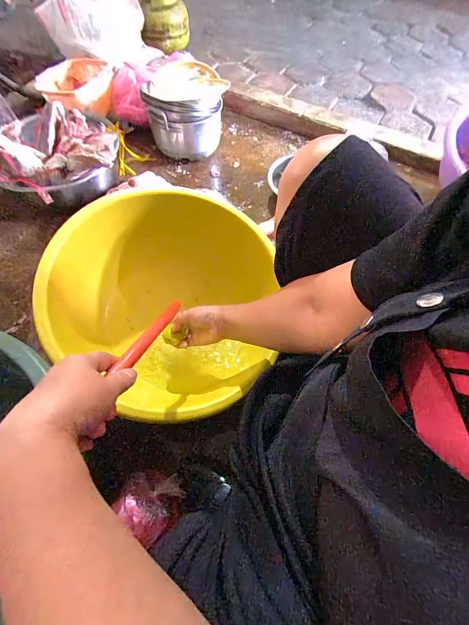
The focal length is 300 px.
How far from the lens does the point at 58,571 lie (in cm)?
14.7

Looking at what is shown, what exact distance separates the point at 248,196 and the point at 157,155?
0.344 meters

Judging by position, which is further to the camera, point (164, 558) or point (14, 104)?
point (14, 104)

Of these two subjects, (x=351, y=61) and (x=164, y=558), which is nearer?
(x=164, y=558)

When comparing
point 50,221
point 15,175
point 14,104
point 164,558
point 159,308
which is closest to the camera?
point 164,558

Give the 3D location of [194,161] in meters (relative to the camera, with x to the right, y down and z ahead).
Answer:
(-0.137, -0.515, 1.020)

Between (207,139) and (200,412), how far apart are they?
2.842 ft

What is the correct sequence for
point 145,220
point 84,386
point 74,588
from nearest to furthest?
point 74,588, point 84,386, point 145,220

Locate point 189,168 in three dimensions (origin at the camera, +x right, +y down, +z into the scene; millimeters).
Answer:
(-151, -484, 1008)

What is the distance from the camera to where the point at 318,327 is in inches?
12.94

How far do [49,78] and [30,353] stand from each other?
1.095 m

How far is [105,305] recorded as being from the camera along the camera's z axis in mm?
619

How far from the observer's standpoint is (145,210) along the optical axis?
1.931 feet

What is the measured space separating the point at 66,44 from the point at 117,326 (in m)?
1.197

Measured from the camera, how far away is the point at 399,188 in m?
0.329

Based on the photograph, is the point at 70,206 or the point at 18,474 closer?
the point at 18,474

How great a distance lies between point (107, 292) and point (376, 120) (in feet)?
4.117

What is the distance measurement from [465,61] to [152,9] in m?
1.478

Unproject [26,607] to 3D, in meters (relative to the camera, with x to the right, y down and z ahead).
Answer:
(-0.098, 0.139, 0.141)

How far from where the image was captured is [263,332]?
0.418 metres

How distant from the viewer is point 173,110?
0.852 m

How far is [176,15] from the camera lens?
49.57 inches

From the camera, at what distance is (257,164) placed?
103.3 centimetres
